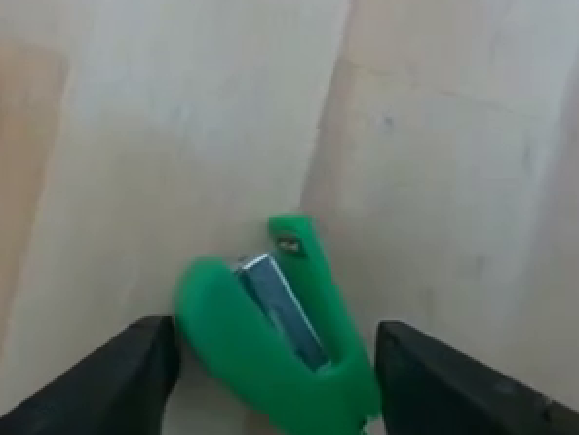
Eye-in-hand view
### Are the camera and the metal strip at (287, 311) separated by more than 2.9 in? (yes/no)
Yes

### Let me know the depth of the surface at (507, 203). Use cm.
Roughly 13.7 cm.

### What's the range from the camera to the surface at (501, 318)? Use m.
Somewhere near 0.140 m.

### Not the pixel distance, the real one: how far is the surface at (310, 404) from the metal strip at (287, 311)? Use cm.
Just about 1.6 cm.

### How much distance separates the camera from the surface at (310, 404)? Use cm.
I'd say 10.3 cm.

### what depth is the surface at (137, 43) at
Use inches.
It's 4.5 in away.

